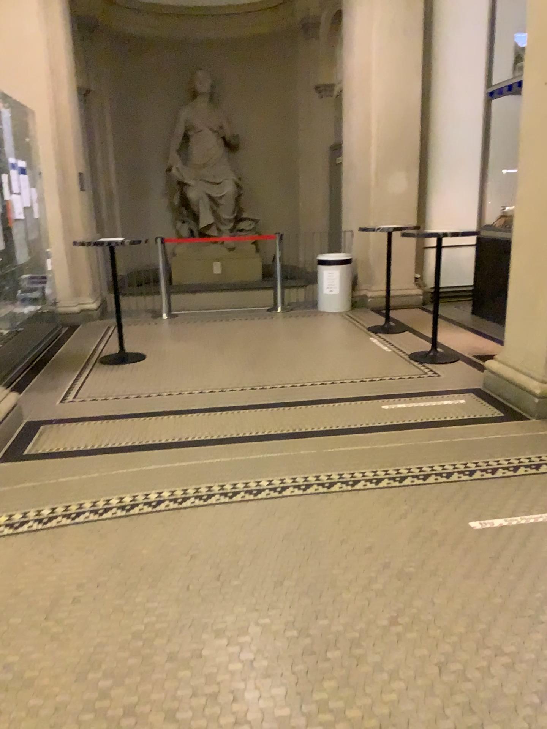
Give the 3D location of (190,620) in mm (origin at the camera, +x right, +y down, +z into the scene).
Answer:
(-279, 906, 2072)

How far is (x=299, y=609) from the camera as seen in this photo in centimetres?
212

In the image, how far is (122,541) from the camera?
2580 mm

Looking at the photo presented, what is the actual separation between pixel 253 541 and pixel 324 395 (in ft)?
6.35

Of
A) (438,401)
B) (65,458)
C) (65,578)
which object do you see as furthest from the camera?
(438,401)

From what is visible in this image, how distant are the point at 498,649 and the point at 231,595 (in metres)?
0.91

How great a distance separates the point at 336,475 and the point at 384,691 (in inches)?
56.2

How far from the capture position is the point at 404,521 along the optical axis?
8.77 feet

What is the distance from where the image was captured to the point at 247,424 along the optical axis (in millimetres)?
3893

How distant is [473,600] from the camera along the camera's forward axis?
2141mm

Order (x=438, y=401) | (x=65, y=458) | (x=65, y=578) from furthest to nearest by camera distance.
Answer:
(x=438, y=401) → (x=65, y=458) → (x=65, y=578)

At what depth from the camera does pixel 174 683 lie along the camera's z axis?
5.92 feet

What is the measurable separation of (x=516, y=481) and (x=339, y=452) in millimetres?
933

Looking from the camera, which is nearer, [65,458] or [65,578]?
[65,578]

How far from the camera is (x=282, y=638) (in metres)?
1.98

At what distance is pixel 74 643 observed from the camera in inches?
77.9

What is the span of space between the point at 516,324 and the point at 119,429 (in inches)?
107

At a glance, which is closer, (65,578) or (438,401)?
(65,578)

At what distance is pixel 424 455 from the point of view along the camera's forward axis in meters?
3.34

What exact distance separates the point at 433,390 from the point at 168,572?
2633 millimetres

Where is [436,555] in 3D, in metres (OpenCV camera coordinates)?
(0.65, 0.79, 2.41)

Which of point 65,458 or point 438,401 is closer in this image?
point 65,458

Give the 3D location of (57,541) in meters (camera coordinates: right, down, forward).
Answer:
(-0.92, 0.79, 2.59)
